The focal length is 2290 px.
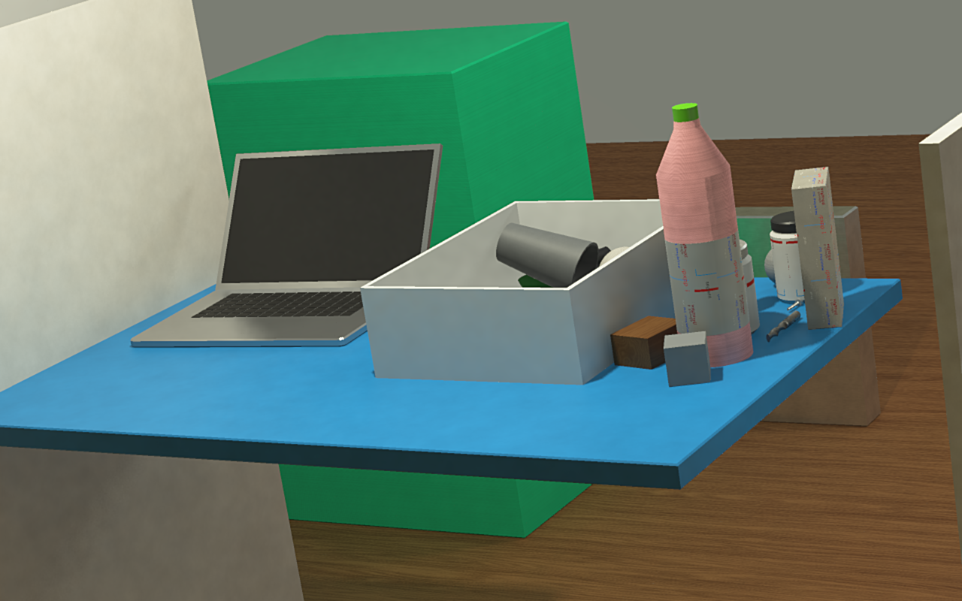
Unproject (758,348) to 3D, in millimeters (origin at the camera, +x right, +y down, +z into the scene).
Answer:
(337, 59, 2775)

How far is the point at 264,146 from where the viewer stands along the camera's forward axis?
466.0cm

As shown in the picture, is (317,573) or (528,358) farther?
(317,573)

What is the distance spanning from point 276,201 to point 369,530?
154.6 cm

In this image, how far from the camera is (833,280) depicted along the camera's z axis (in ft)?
9.16

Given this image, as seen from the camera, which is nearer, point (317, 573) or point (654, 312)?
point (654, 312)

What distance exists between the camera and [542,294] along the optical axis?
2.73 metres

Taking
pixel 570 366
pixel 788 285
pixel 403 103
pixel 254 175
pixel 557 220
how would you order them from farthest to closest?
pixel 403 103, pixel 254 175, pixel 557 220, pixel 788 285, pixel 570 366

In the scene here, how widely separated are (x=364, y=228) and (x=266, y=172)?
0.21 metres

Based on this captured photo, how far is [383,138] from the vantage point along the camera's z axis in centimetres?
450.2

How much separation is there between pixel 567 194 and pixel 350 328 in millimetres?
1721

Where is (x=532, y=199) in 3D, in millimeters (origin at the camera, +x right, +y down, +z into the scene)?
(104, -205, 4637)

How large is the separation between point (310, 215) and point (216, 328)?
0.27 m

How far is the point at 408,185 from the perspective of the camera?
330.9 centimetres

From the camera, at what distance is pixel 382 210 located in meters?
3.32

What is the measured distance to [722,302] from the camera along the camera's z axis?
8.896 ft

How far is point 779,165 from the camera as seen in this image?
7.42 metres
